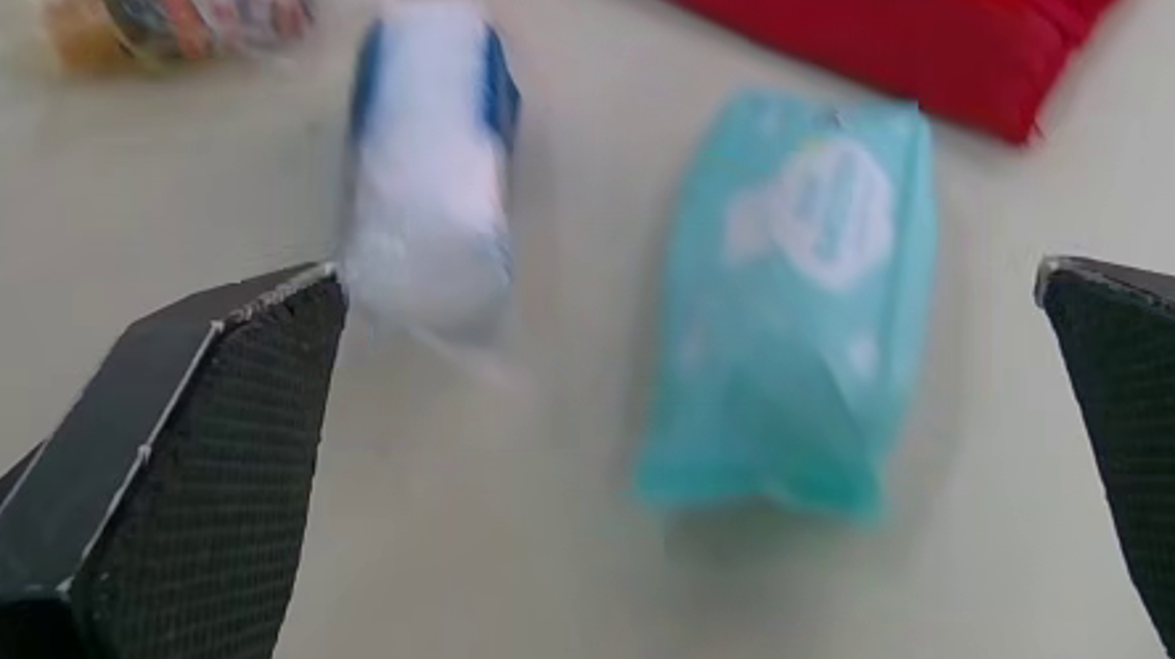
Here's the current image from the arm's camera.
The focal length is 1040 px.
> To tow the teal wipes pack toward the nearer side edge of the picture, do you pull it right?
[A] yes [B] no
[A] yes
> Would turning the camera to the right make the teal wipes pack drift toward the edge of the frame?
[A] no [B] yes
[A] no
